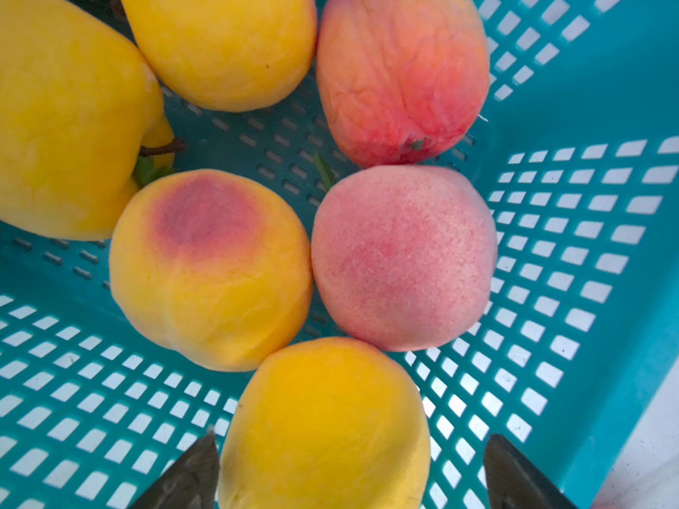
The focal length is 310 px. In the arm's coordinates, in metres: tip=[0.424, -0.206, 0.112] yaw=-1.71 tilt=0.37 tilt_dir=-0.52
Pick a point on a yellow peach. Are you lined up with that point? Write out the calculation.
Yellow peach: pixel (323, 442)
Spot straight below the gripper: (345, 449)
Offset right in the image ≈ -0.006 m
Offset up in the image ≈ 0.003 m
Image right, in the arm's axes = (cos(yaw), sin(yaw)) = (cos(-1.71), sin(-1.71)) = (-0.139, -0.990)
Image up, in the arm's axes = (-sin(yaw), cos(yaw)) = (0.990, -0.139)
Move = offset right × image right + offset up × image up = -0.006 × (-0.139, -0.990) + 0.003 × (0.990, -0.139) = (0.004, 0.006) m
Target = tip + move = (0.424, -0.206) + (0.004, 0.006) = (0.428, -0.200) m
Distance to move = √(0.004² + 0.006²) = 0.007 m
Lined up (within 0.02 m)? 0.007 < 0.02, so yes
